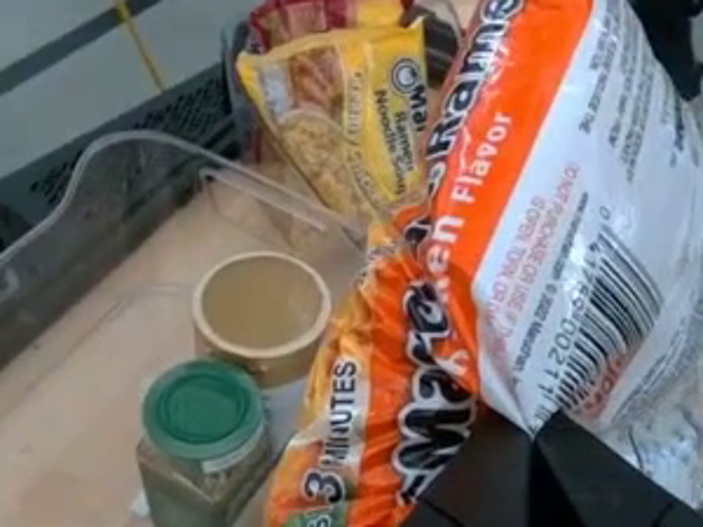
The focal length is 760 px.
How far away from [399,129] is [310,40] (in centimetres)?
7.6

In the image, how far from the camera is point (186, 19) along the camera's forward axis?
2.149 meters

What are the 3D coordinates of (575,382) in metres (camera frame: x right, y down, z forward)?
(0.031, 0.017, 0.102)

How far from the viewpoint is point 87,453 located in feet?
1.315

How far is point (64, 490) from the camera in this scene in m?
0.386

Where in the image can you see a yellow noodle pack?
(333,92)

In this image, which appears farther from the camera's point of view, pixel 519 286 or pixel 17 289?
pixel 17 289

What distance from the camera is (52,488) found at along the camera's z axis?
38.7cm

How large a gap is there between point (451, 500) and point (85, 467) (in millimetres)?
361

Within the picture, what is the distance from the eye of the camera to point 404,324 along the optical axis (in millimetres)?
104

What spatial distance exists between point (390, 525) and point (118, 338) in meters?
0.373

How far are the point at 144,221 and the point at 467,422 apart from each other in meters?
0.424

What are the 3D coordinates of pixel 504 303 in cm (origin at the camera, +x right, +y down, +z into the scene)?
(2.0, 0.5, 9.7)

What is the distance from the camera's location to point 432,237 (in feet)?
0.325

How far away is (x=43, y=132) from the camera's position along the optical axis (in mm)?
1798

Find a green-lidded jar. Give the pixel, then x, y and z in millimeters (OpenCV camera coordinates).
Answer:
[198, 432], at (-56, 63, 289)

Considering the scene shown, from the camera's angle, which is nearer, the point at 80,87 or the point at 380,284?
the point at 380,284

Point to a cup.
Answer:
[263,303]

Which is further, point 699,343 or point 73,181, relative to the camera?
point 73,181

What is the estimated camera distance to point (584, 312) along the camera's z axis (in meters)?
0.103
